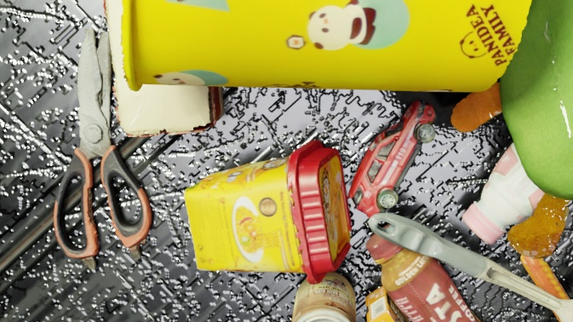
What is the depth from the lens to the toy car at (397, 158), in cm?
72.1
